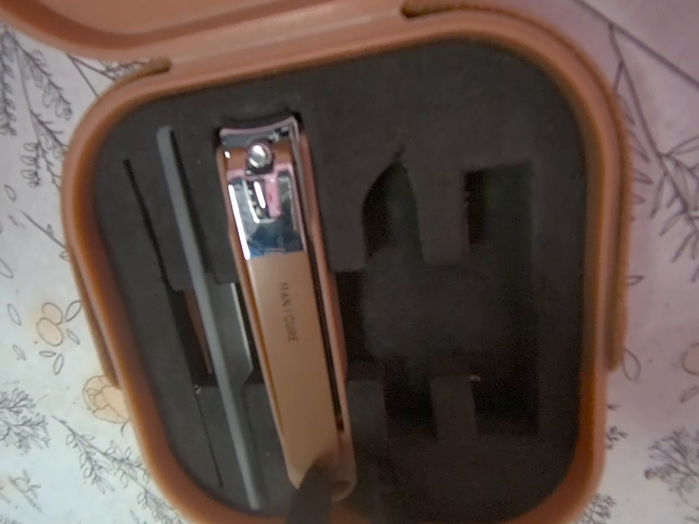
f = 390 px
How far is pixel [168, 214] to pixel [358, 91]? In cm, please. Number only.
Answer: 4.7
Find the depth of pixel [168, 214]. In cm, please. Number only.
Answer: 8.4
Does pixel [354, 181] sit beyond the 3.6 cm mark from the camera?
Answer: Yes.
